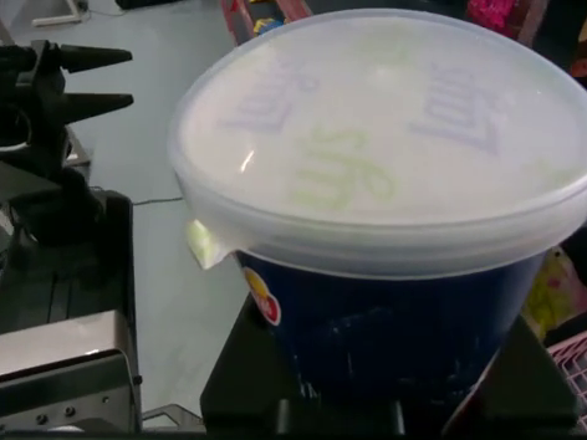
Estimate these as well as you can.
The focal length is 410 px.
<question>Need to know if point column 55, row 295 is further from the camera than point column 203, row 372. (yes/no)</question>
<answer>No.</answer>
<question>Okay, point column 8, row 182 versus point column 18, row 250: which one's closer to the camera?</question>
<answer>Point column 8, row 182.</answer>
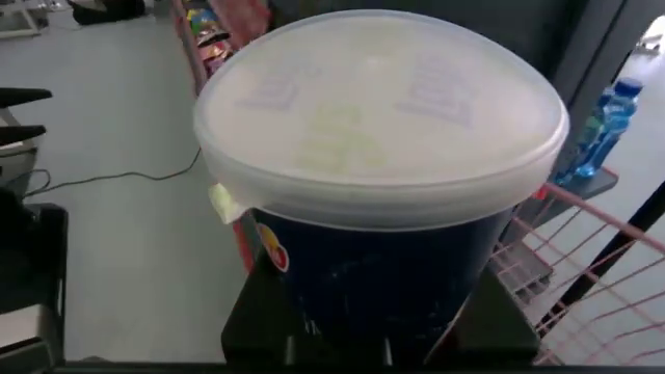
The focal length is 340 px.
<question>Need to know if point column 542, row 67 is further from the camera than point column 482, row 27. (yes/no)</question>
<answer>Yes.</answer>
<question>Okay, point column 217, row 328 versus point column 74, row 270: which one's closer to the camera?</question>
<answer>Point column 217, row 328.</answer>
